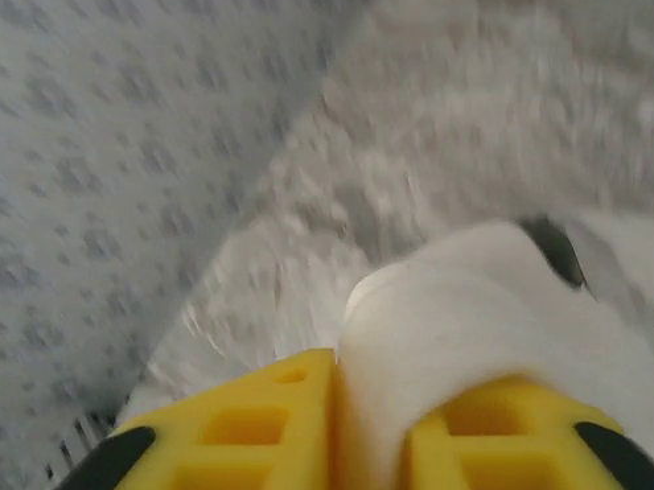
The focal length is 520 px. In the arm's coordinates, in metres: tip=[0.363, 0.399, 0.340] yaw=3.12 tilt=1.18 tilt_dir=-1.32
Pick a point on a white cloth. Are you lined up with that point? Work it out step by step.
White cloth: at (419, 355)
Where the gripper would land if lowered straight down: (364, 370)
Error right in the picture ≈ 0.017 m
Error up in the picture ≈ -0.004 m
Picture right, in the arm's axes = (cos(yaw), sin(yaw)) = (cos(3.12), sin(3.12)) = (-1.000, 0.022)
Picture up, in the arm's axes = (-sin(yaw), cos(yaw)) = (-0.022, -1.000)
Move = error right × picture right + error up × picture up = 0.017 × (-1.000, 0.022) + (-0.004) × (-0.022, -1.000) = (-0.017, 0.004) m
Target = tip + move = (0.363, 0.399) + (-0.017, 0.004) = (0.346, 0.403) m
Distance to move = √((-0.017)² + 0.004²) = 0.017 m
Lined up (within 0.02 m)? 0.017 < 0.02, so yes
